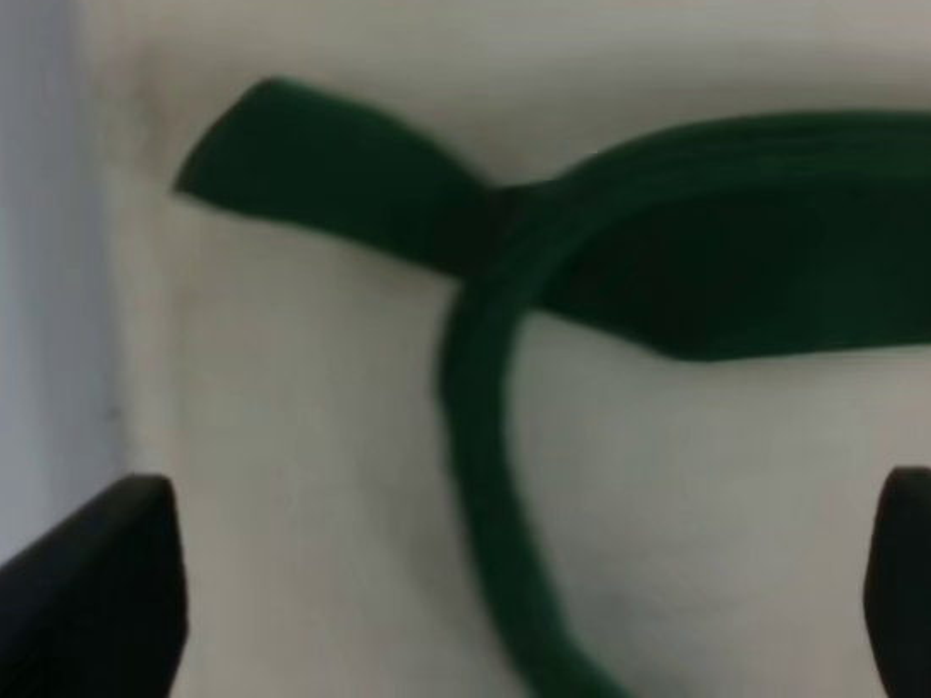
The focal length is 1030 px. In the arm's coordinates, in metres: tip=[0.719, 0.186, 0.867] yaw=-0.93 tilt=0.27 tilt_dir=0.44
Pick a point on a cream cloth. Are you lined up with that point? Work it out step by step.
Cream cloth: at (320, 445)
Spot straight below the gripper: (479, 347)
Error right in the image ≈ -0.039 m
Error up in the image ≈ -0.026 m
Image right, in the arm's axes = (cos(yaw), sin(yaw)) = (cos(-0.93), sin(-0.93)) = (0.598, -0.802)
Image up, in the arm's axes = (-sin(yaw), cos(yaw)) = (0.802, 0.598)
Move = error right × image right + error up × image up = -0.039 × (0.598, -0.802) + (-0.026) × (0.802, 0.598) = (-0.044, 0.016) m
New position = tip + move = (0.719, 0.186) + (-0.044, 0.016) = (0.675, 0.202) m
Distance to move = √((-0.044)² + 0.016²) = 0.047 m
Lined up (within 0.02 m)? 0.047 ≥ 0.02, so no
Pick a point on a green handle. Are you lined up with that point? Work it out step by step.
Green handle: at (761, 230)
Spot straight below the gripper: (479, 347)
Error right in the image ≈ 0.066 m
Error up in the image ≈ 0.028 m
Image right, in the arm's axes = (cos(yaw), sin(yaw)) = (cos(-0.93), sin(-0.93)) = (0.598, -0.802)
Image up, in the arm's axes = (-sin(yaw), cos(yaw)) = (0.802, 0.598)
Move = error right × image right + error up × image up = 0.066 × (0.598, -0.802) + 0.028 × (0.802, 0.598) = (0.062, -0.036) m
New position = tip + move = (0.719, 0.186) + (0.062, -0.036) = (0.781, 0.150) m
Distance to move = √(0.062² + (-0.036)²) = 0.072 m
Lined up (within 0.02 m)? 0.072 ≥ 0.02, so no
